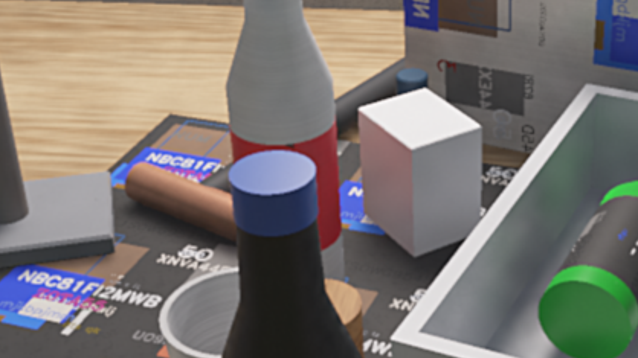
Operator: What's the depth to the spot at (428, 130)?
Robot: 79.1 cm.
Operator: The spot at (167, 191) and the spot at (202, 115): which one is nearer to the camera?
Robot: The spot at (167, 191).
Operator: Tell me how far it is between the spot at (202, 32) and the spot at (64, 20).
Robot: 13.0 cm.
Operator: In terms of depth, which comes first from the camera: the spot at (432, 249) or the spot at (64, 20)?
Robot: The spot at (432, 249).
